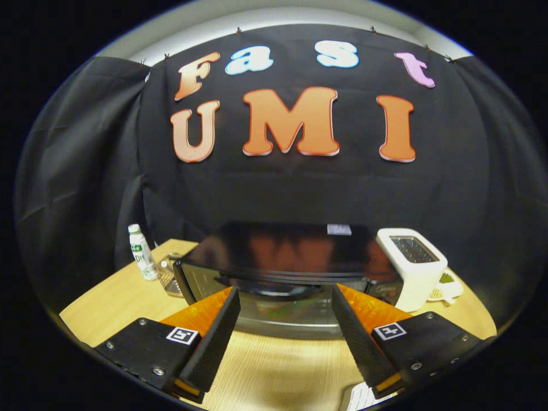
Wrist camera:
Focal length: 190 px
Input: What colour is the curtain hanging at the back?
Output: The curtain is black.
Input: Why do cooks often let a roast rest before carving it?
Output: Resting helps the meat hold on to its juices when it is cut.
Input: Say which is more distant from the camera: the point near (141, 252) or the point at (391, 271).
Output: The point near (141, 252).
Input: Judging from the image, how far is the point near (141, 252) from the toaster oven near (276, 269)?
Output: Approximately 0.397 m.
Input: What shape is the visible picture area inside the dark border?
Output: Rounded, like a wide oval
Input: Depth of the toaster oven near (276, 269) from the viewer?
Output: Approximately 0.221 m.
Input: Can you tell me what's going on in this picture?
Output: A wide fisheye view shows a two-fingered gripper in front of a dark oven-like appliance on a wooden table, with a few items beside it and large cut-out letters on a curtain behind.
